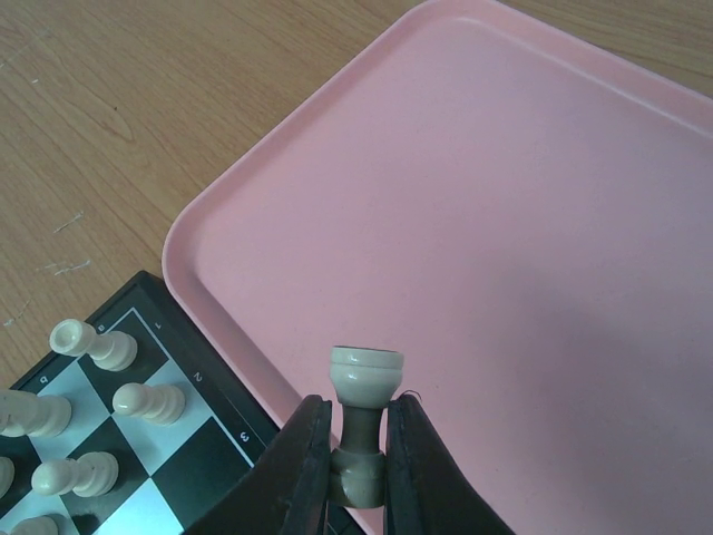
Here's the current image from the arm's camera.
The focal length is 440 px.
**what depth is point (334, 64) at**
25.0 centimeters

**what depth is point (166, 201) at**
23.5 centimeters

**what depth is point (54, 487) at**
14.4 centimeters

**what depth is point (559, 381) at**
16.3 centimeters

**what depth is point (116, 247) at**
22.9 centimeters

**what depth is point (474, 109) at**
21.6 centimeters

